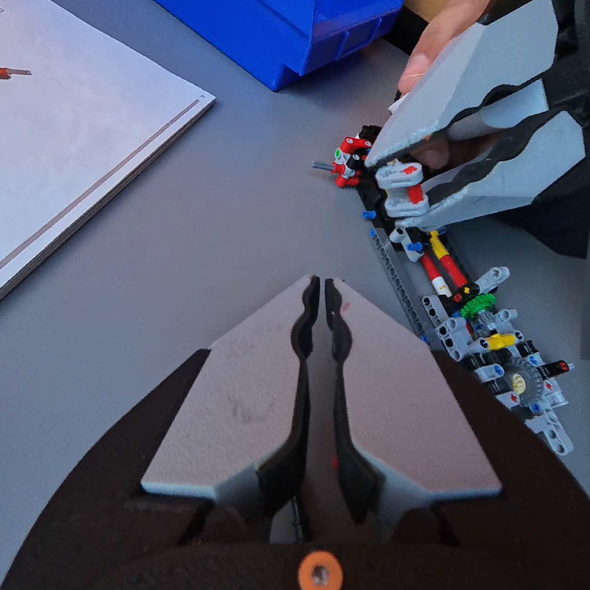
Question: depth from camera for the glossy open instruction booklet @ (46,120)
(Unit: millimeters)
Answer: approx. 208 millimeters

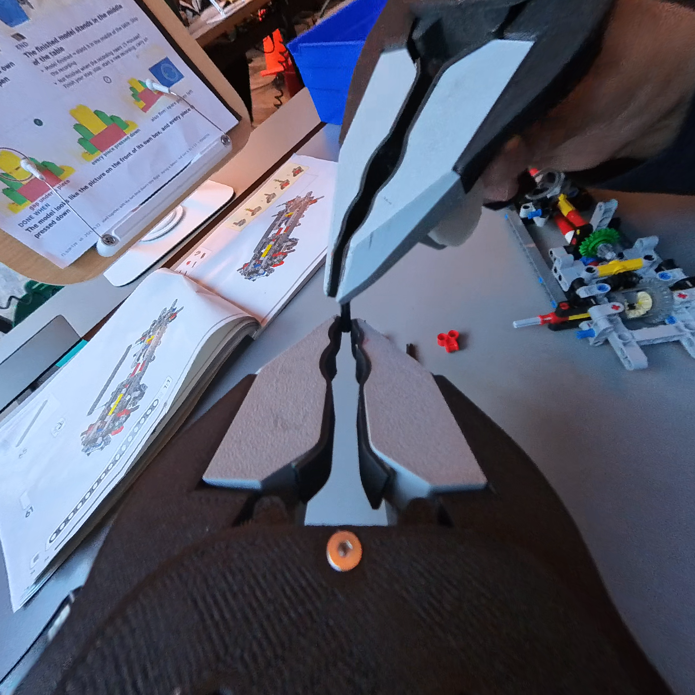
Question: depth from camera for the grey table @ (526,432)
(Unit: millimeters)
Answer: approx. 178 millimeters

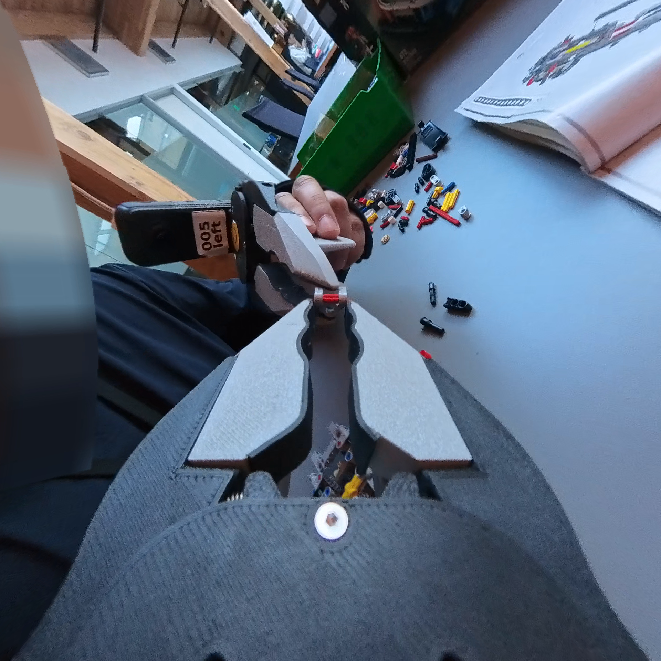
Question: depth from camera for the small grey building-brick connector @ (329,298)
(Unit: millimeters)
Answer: approx. 140 millimeters

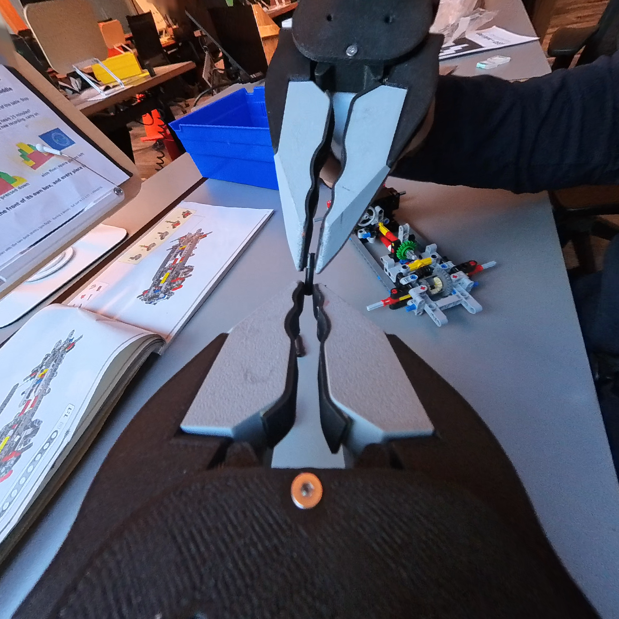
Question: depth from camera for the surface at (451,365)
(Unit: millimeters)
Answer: approx. 217 millimeters

